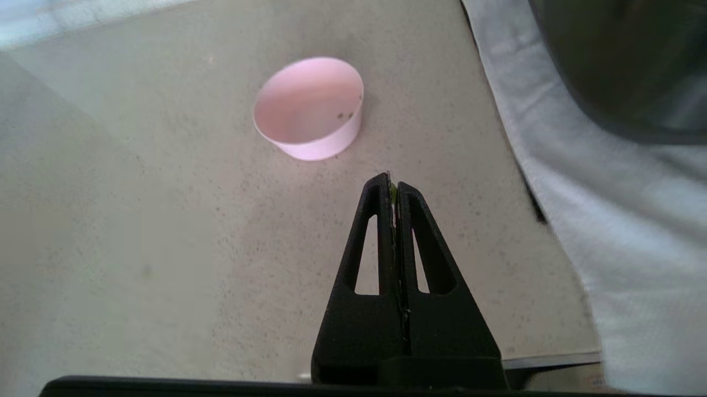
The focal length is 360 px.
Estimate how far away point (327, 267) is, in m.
0.33
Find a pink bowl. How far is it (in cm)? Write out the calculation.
Position in the image: (310, 97)
Endpoints: (253, 108), (361, 108)
Size in pixels = 361 - 253 = 108 px
Physical size: about 11.9 cm
Depth = focal length * physical size / size in pixels = 360 * 11.9 / 108 = 39.7 cm
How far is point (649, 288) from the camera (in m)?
0.26
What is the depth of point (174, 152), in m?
0.44
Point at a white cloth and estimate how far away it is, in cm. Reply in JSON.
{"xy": [620, 189], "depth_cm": 29.4}
